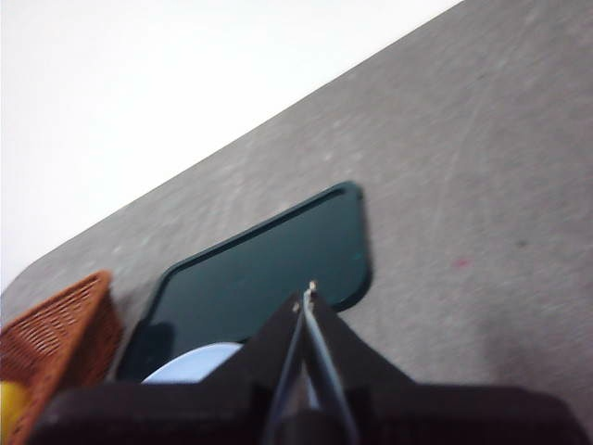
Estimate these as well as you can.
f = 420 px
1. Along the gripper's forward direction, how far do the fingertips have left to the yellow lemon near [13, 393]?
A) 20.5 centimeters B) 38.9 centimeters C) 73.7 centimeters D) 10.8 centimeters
A)
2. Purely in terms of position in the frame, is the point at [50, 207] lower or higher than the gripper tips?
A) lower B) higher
B)
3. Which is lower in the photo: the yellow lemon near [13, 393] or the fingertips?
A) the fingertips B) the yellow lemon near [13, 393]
B)
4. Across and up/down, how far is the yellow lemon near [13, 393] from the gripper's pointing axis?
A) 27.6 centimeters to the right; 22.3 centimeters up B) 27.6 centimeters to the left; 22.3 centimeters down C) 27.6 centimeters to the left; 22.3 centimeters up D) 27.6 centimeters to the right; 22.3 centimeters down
B)
